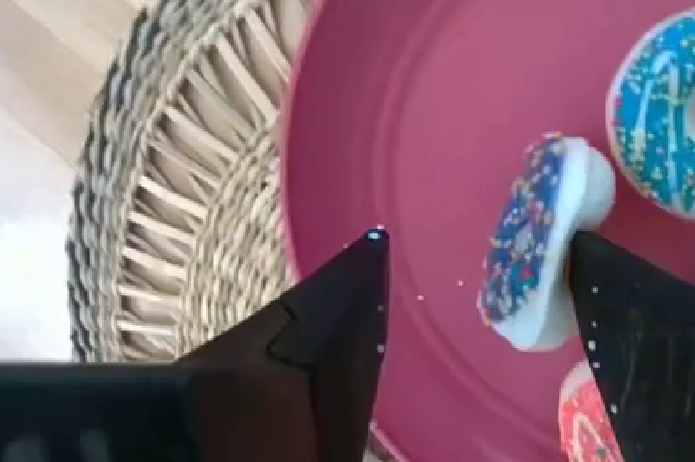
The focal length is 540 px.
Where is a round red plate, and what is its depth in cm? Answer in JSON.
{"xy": [446, 66], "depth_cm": 15.0}
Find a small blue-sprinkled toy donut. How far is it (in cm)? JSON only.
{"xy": [538, 238], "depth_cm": 11.1}
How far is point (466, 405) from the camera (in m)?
0.158
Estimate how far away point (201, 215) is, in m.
0.206
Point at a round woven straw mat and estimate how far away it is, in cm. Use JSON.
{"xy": [169, 181], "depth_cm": 21.3}
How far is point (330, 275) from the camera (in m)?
0.085
